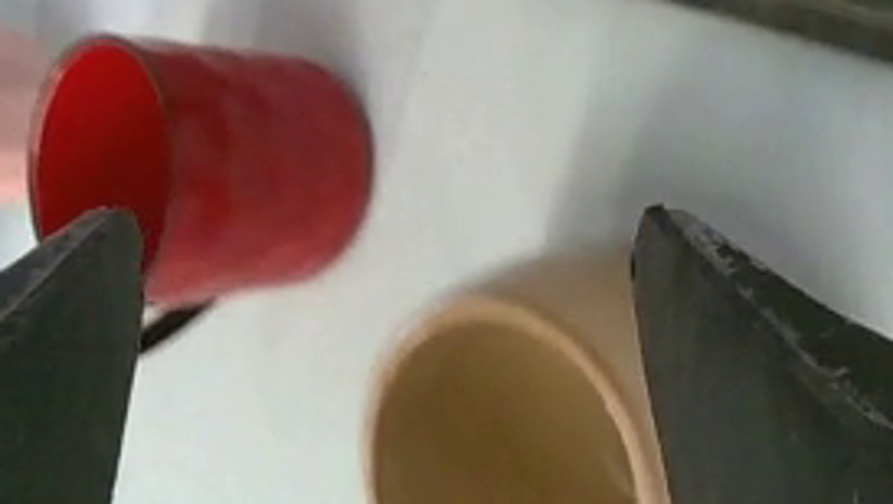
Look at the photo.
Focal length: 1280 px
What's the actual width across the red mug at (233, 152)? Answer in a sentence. The true width of the red mug at (233, 152) is 8.1 centimeters.
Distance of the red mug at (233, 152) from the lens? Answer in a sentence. The range from the camera to the red mug at (233, 152) is 39.9 centimeters.
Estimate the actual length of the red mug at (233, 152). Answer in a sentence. Measured along its longest side, the red mug at (233, 152) is about 11.6 centimeters.
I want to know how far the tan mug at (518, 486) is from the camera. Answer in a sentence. The distance from the camera to the tan mug at (518, 486) is 33.1 centimeters.
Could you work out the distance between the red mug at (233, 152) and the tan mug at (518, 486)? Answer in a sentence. The estimated distance from the tan mug at (518, 486) to the red mug at (233, 152) is 13.5 centimeters.
